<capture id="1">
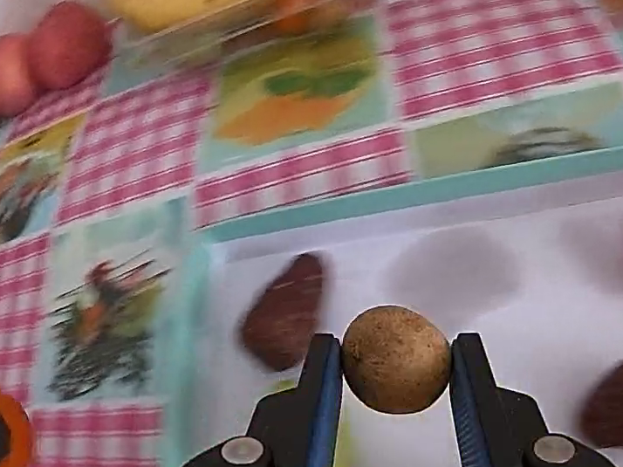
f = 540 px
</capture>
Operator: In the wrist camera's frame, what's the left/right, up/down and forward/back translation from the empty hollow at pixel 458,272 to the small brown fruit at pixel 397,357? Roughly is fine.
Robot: 3 centimetres left, 0 centimetres down and 12 centimetres back
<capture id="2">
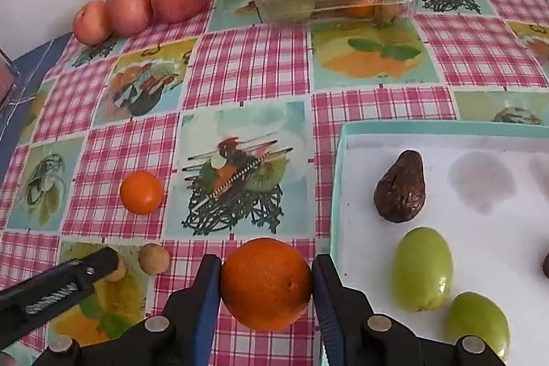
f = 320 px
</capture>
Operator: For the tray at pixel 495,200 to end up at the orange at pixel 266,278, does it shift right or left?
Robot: left
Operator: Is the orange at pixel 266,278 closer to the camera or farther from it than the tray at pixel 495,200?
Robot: closer
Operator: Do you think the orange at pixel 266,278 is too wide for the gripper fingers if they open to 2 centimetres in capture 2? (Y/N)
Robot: Y
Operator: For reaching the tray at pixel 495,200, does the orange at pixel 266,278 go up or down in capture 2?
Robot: up
